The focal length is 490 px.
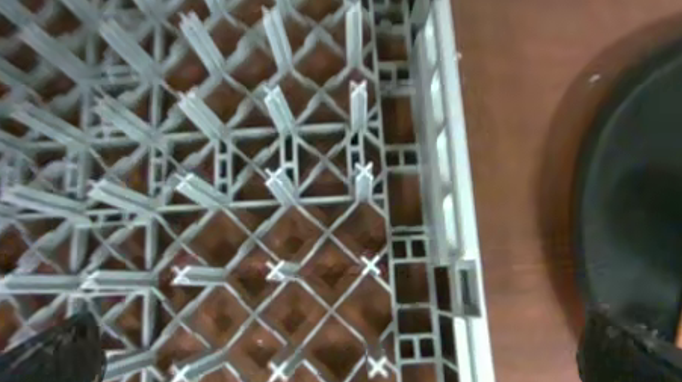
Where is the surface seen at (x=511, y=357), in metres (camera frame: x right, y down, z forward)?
(0.120, 0.117, 0.350)

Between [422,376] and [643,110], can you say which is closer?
[422,376]

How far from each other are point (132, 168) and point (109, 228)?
0.048 m

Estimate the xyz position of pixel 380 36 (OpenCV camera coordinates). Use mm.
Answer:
(32, -124, 389)

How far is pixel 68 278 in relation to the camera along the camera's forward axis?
34.4 cm

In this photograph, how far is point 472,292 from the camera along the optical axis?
268 mm

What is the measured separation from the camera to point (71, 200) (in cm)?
34.9

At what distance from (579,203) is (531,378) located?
5.09 inches

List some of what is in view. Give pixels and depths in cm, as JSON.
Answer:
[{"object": "rack floor", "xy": [239, 163], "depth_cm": 37.5}]

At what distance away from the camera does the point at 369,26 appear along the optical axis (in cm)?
38.5

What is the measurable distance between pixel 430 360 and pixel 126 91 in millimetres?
308

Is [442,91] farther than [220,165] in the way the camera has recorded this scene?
No

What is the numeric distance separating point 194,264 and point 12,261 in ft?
0.446

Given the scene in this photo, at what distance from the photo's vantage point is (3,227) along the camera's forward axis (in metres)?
0.369

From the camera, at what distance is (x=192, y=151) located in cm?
38.1

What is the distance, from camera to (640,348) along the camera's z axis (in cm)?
7.8

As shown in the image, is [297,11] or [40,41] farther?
[297,11]

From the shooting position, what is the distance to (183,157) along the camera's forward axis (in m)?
0.379
